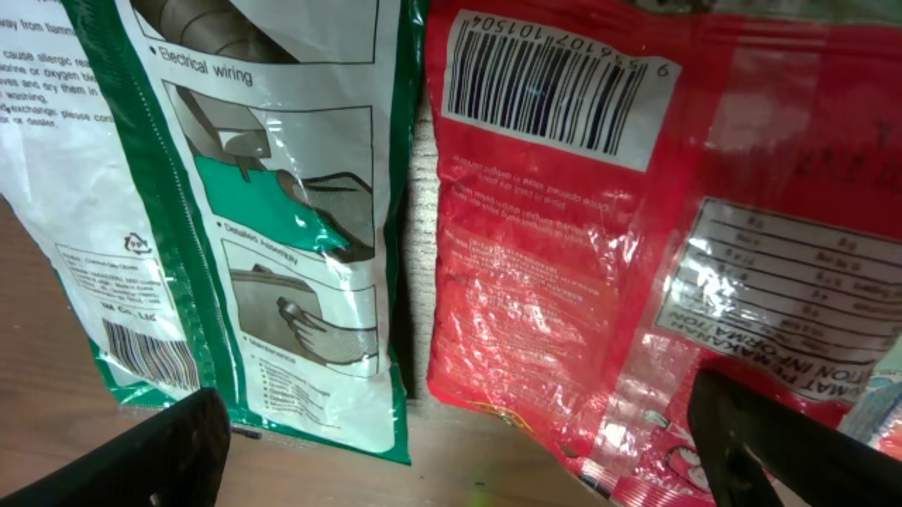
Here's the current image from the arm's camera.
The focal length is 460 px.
<question>The white barcode label near (543, 85) width, in centimeters? Tell me briefly.</question>
<answer>Approximately 2.0 centimeters.</answer>
<question>So which is further, the white barcode label near (543, 85) or the packet near (205, 159)? Tell me briefly.</question>
<answer>the packet</answer>
<question>Distance, the white barcode label near (543, 85) to the red bag near (671, 145), in centimeters? Tell me briefly.</question>
<answer>Estimated: 2.5 centimeters.</answer>
<question>The white barcode label near (543, 85) — real length, in centimeters? Answer in a sentence.</question>
<answer>My estimate is 4.1 centimeters.</answer>
